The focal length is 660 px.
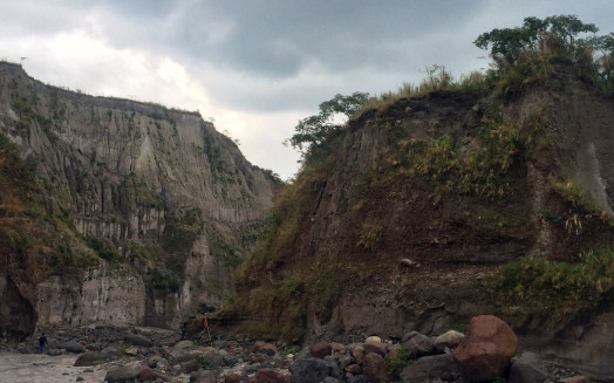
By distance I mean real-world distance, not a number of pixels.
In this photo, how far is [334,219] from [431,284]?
16.3ft

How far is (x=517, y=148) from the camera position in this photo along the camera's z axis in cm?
1551

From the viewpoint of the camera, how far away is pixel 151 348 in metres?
23.2

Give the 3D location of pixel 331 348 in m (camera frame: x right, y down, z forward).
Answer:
(0.49, 3.19, 13.20)

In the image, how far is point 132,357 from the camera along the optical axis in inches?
776

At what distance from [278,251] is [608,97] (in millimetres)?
11768

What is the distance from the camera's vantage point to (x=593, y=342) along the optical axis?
11.9 meters

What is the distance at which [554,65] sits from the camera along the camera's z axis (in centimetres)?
1593

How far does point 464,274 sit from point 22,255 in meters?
22.0

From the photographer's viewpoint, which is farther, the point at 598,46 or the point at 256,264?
the point at 256,264

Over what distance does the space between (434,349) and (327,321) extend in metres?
5.95

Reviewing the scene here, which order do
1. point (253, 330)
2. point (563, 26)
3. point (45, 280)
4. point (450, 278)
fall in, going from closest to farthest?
point (450, 278), point (563, 26), point (253, 330), point (45, 280)

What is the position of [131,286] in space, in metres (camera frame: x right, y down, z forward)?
(-17.88, 9.71, 67.09)

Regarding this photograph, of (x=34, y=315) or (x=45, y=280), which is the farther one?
(x=45, y=280)

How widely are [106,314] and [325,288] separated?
156ft

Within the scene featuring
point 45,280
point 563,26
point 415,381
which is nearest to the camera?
point 415,381

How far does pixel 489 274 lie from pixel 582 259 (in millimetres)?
1939

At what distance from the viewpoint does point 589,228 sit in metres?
13.6

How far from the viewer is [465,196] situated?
51.7 ft

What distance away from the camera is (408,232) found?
16.4 meters

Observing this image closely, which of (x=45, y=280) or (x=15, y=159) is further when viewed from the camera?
(x=45, y=280)

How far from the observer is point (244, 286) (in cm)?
2438

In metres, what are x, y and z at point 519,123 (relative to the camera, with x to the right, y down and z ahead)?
(5.14, -1.64, 15.87)
